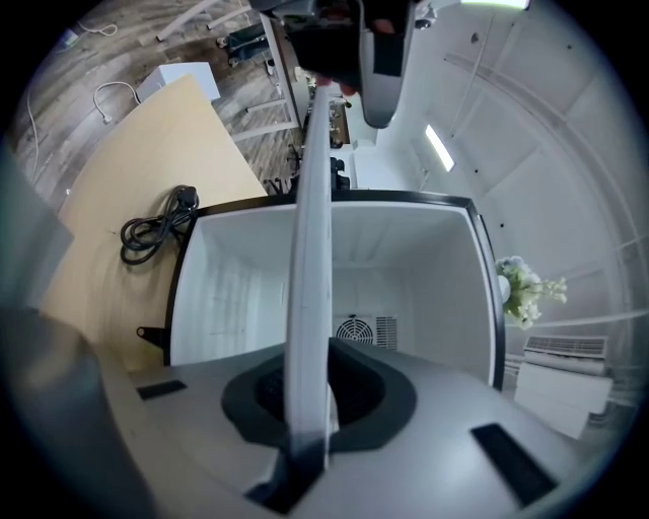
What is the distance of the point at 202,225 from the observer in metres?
0.202

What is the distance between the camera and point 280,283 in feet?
1.159

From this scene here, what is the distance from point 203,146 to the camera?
0.771 feet

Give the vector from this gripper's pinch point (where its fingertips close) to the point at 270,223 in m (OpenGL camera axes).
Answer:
(-0.072, 0.105, -0.102)

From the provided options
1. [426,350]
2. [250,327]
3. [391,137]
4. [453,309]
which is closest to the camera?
[453,309]

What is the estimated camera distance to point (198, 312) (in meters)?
0.192

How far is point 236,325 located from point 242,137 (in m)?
1.570

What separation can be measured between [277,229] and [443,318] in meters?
0.295

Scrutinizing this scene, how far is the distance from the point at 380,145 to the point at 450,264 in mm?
4964

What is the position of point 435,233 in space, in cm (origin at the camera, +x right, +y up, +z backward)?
(17.4, 4.2, -20.9)

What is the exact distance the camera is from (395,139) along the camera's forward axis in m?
3.367

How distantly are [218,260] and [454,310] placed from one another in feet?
1.277

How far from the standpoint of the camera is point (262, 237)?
0.236 metres

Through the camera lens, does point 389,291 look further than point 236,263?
Yes

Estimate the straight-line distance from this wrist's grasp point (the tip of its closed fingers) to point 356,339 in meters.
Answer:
0.236

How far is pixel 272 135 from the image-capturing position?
79.76 inches

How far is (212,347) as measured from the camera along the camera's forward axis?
207 mm

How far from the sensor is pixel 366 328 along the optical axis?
30.9 centimetres

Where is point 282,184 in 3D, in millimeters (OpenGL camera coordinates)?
(-723, 1267, -2383)

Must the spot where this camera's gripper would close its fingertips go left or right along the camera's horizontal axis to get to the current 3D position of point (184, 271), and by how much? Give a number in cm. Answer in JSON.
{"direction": "left", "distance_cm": 19.9}

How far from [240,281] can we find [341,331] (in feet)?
0.781

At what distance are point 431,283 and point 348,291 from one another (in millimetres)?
176

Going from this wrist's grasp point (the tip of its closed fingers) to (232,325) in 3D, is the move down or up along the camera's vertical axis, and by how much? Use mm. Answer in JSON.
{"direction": "down", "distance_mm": 78}

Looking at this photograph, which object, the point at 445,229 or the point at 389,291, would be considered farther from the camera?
the point at 389,291

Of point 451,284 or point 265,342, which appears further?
point 265,342

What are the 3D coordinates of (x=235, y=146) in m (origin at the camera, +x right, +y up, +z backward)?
(-0.248, 0.316, -0.331)

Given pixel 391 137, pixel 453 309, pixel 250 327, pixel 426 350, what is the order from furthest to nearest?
pixel 391 137 → pixel 250 327 → pixel 426 350 → pixel 453 309
